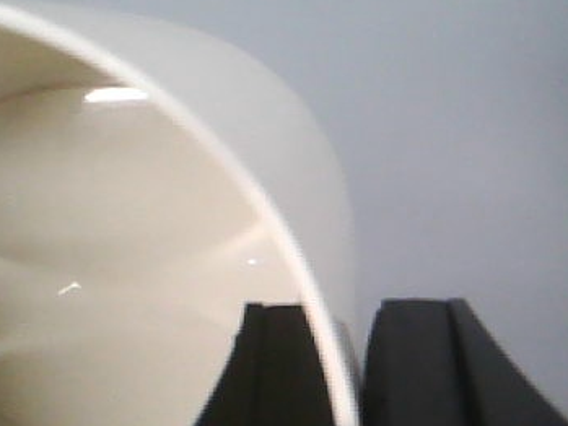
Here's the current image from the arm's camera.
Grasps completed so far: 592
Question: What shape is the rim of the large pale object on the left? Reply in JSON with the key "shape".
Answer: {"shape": "round"}

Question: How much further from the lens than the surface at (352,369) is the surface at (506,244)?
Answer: Around 1.063 m.

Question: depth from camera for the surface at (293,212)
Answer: Around 0.103 m.

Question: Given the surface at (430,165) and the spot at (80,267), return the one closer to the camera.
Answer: The spot at (80,267).

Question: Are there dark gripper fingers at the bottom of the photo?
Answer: Yes, there are.

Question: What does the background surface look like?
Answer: A plain, pale blue-grey surface

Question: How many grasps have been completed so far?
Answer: 592 grasps

